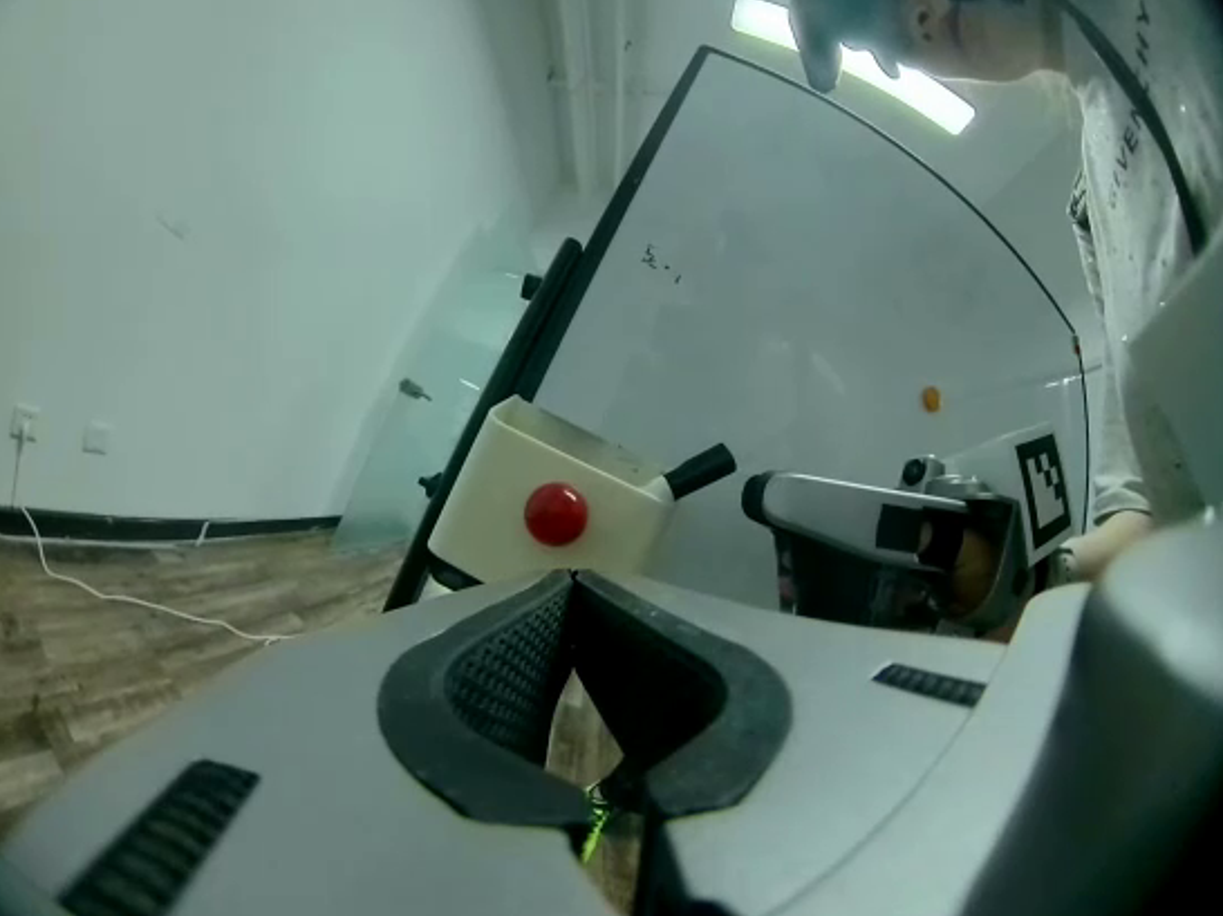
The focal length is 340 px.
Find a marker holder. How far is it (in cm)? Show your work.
Position in the image: (514, 458)
Edges: (462, 470), (644, 561)
Size in the image = √((644 - 462)² + (561 - 470)²) = 203 px
Real size ≈ 11.0 cm
Depth = focal length × real size / size in the image = 340 × 11.0 / 203 = 18.4 cm
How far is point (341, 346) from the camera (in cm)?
147.7
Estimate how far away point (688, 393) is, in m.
0.295
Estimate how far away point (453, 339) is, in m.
2.248
